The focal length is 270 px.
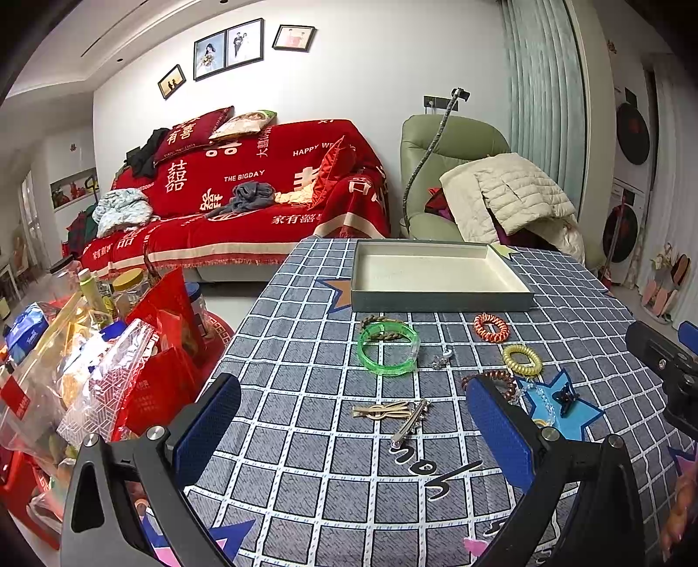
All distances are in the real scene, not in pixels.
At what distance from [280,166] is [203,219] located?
0.605 meters

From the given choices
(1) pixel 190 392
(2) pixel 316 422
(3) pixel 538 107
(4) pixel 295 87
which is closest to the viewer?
(2) pixel 316 422

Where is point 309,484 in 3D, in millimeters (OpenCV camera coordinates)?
(-34, 150, 178)

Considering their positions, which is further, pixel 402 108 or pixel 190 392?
pixel 402 108

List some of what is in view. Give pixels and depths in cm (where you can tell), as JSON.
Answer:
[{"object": "braided bracelet", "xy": [381, 320]}, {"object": "checked tabletop", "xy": [305, 371], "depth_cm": 28.9}, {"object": "shallow grey tray", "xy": [441, 300], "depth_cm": 36.5}, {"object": "silver rhinestone clip", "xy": [410, 422], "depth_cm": 22.3}, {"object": "green bangle", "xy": [388, 349]}]

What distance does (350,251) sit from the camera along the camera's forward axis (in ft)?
1.890

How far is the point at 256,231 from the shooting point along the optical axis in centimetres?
117.4

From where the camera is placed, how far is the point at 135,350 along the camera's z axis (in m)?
0.282

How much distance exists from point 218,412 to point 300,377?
0.666ft

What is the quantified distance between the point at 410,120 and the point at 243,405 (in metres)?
1.538

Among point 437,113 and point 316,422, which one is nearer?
point 316,422

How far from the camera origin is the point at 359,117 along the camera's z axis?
1.595 m

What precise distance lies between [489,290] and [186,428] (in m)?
0.463

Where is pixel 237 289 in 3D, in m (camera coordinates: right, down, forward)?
(-0.688, -0.052, 1.522)

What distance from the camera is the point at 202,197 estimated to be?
1.606 meters

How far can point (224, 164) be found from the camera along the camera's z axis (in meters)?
1.561

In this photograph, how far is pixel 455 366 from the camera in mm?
286

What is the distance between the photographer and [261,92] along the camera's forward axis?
1.520 metres
